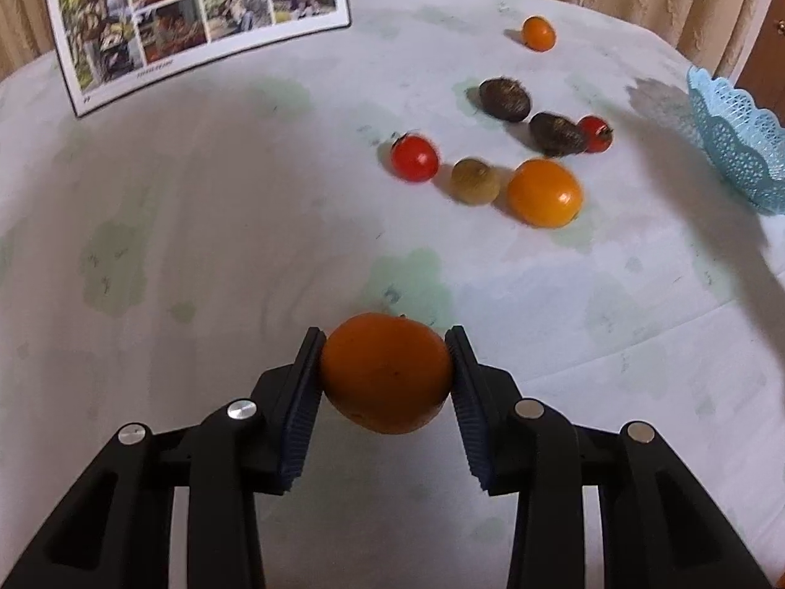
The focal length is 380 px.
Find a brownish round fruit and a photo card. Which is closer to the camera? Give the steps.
Brownish round fruit: pixel (475, 183), depth: about 19.3 cm
Photo card: pixel (198, 11), depth: about 27.1 cm
Depths: 19.3 < 27.1
Closer to the camera: brownish round fruit
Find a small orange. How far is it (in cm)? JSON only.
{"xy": [538, 33], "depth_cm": 33.6}
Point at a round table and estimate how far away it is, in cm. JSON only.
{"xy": [204, 234], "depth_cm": 18.3}
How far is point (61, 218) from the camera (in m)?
0.183
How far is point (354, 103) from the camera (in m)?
0.261
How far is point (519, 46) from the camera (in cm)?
35.4
